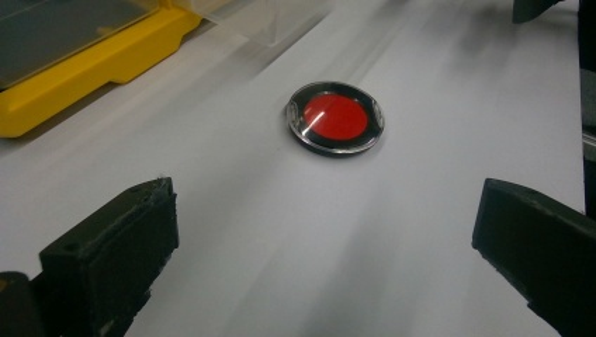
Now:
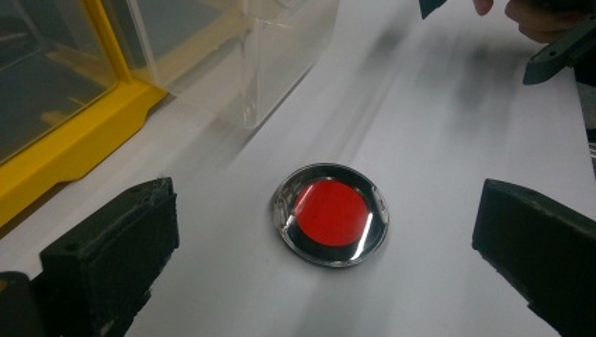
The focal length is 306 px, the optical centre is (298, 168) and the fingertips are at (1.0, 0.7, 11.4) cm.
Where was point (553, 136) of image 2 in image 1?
[546, 81]
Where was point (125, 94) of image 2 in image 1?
[165, 17]
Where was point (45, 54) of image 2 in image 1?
out of view
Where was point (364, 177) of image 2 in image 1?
[367, 94]
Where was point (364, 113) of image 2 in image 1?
[373, 50]
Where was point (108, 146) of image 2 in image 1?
[149, 60]
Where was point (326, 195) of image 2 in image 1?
[333, 106]
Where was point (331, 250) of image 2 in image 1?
[334, 141]
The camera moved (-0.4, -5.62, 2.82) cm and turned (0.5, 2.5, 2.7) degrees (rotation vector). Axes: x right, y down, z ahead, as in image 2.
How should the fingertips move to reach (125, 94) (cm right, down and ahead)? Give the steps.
Match in image 1: (165, 17)
Lens distortion: small
Without the rotation = (165, 17) rotated by (-0.5, -2.5, -2.7) degrees = (142, 24)
Disparity in y = 24 − 94 = -70 px
Pixels from centre = 24 − 168 = -144 px
Depth = (focal length × move down − pixels from centre × move ahead) ÷ disparity = (306 × (-5.62) − (-144) × 2.82) ÷ (-70) = (-1719.72 − (-406.08)) ÷ (-70) = -1313.64 ÷ (-70) = 18.8 cm
Right of the camera = (x − centre x) × depth ÷ focal length = (125 − 298) × 18.8 ÷ 306 = -10.6 cm
Down from the camera = (y − centre y) × depth ÷ focal length = (94 − 168) × 18.8 ÷ 306 = -4.5 cm
From the fingertips = (right, down, depth) − fingertips = (-10.6, -4.5, 18.8) − (1.0, 0.7, 11.4) = (-11.6, -5.2, 7.4) cm
Would the fingertips close on that exact spot? no
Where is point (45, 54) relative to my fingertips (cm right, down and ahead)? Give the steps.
Match in image 1: out of view, so can't triangulate
Estimated depth ≈ 19.4 cm
Right of the camera ≈ -16.2 cm
Down from the camera ≈ -7.4 cm
From the fingertips = (right, down, depth) − fingertips = (-16.2, -7.4, 19.4) − (1.0, 0.7, 11.4) = (-17.2, -8.1, 8.0) cm
Would the fingertips close on that exact spot? no
